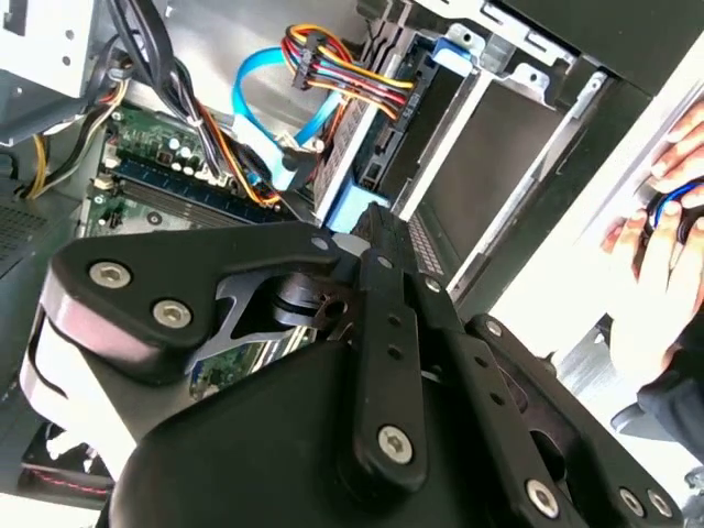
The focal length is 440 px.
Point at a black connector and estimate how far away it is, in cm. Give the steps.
Position in the image: (316, 39)
Opposite edges: (299, 88), (318, 33)
Size in the image = √((318 − 299)² + (88 − 33)²) = 58 px
True size ≈ 2.4 cm
Distance = focal length × true size ÷ size in the image = 440 × 2.4 ÷ 58 = 18.2 cm
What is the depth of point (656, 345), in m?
0.467
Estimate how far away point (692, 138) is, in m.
0.361
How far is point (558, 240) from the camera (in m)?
0.427
